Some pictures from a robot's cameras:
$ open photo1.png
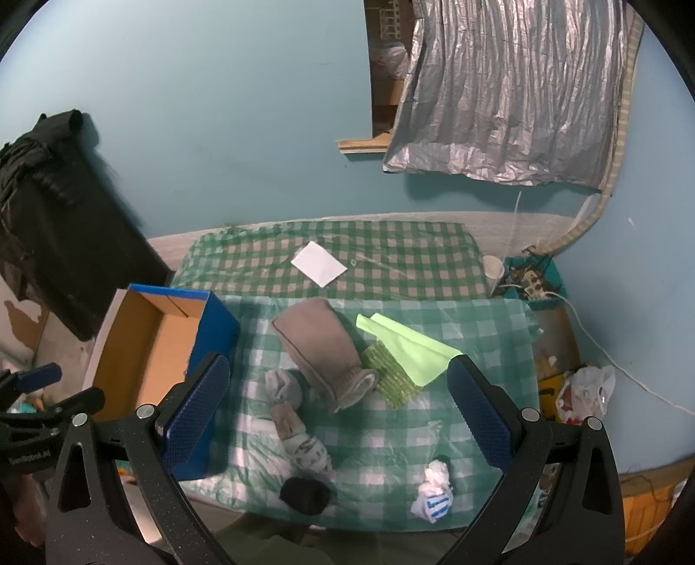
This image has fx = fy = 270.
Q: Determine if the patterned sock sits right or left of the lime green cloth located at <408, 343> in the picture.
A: left
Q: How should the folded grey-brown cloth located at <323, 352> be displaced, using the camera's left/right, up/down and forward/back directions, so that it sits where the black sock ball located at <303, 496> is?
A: left by 2.4 centimetres, then down by 17.6 centimetres, then back by 11.1 centimetres
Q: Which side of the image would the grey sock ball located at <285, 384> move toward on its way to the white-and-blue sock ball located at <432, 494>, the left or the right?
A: right
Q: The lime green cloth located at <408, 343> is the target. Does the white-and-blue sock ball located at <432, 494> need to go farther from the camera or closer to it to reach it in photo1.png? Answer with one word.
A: farther
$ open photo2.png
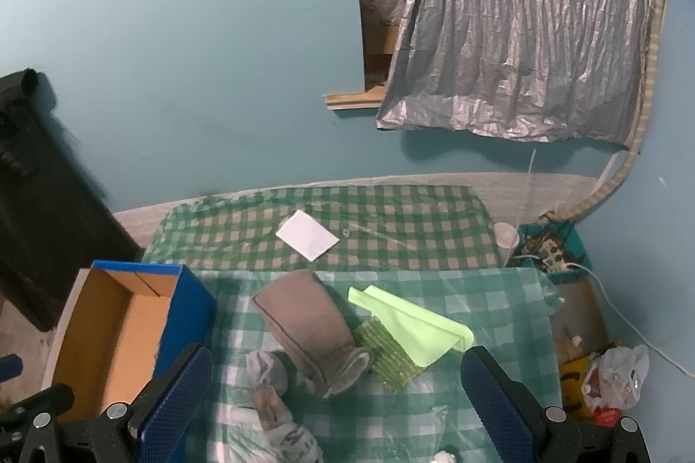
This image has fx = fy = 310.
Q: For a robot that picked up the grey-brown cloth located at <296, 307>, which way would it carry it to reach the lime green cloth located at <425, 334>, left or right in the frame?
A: right
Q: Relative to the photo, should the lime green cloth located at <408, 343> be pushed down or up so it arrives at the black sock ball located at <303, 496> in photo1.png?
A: down
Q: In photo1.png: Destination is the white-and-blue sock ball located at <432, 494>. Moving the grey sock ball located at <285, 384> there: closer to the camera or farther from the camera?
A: closer
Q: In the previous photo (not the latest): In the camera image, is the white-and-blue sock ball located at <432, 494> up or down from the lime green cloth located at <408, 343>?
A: down
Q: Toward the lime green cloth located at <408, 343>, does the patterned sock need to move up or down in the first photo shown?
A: up
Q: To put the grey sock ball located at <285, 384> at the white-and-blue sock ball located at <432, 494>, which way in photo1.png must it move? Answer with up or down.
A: down
